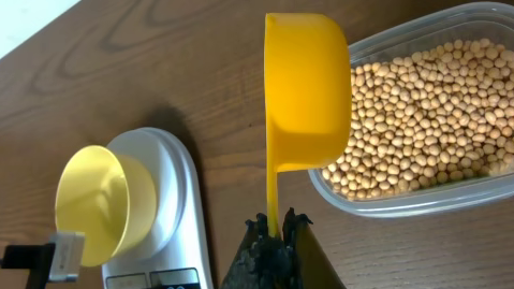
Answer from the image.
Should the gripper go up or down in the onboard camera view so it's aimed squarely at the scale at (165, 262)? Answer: For pointing at the scale at (165, 262), the required shift in the wrist image is down.
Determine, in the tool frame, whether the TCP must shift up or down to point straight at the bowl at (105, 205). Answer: For pointing at the bowl at (105, 205), the required vertical shift in the gripper's own frame is down.
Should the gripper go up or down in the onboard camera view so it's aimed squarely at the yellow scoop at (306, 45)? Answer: For pointing at the yellow scoop at (306, 45), the required shift in the wrist image is up.
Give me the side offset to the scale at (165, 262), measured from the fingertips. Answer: The lateral move that lines the hand up with the scale at (165, 262) is 10.9 cm to the left.
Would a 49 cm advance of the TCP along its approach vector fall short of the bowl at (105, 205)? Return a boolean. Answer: False
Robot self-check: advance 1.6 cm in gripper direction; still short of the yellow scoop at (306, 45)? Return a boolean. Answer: True
